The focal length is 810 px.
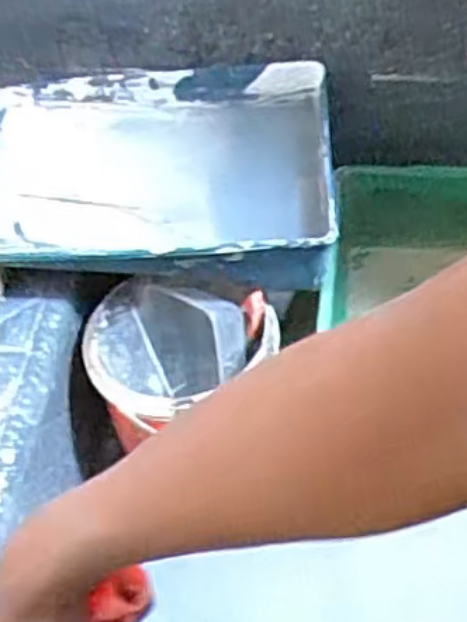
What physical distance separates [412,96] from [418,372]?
2.481 feet

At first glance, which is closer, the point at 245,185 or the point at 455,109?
the point at 245,185

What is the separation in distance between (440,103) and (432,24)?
0.093m

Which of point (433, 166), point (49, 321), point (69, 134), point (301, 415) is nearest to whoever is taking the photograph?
point (301, 415)

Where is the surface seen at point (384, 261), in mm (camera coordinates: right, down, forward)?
(200, -66, 1075)

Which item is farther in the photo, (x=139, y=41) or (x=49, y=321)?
(x=139, y=41)

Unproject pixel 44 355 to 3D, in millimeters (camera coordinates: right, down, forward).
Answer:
(-180, 43, 779)

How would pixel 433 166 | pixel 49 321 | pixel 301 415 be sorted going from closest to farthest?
1. pixel 301 415
2. pixel 49 321
3. pixel 433 166

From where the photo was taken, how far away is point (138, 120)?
0.932 meters

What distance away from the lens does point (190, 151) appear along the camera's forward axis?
90.0 cm

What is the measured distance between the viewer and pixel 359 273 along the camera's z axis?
1.065 meters

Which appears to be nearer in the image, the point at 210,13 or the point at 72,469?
the point at 72,469

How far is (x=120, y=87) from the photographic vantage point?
0.945 m

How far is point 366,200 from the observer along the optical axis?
1.044 metres

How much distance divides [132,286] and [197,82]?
27.1 cm

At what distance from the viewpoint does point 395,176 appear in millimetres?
1028

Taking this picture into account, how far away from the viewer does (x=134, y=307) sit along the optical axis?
0.830 meters

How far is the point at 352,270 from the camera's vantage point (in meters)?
1.064

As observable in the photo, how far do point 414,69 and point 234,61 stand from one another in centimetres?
20.8

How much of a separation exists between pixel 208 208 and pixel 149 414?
0.226 meters

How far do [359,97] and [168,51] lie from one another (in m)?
0.230

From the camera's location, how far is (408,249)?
1.086 m

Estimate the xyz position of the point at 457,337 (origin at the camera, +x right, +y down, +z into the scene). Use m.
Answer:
(0.079, 0.009, 0.282)
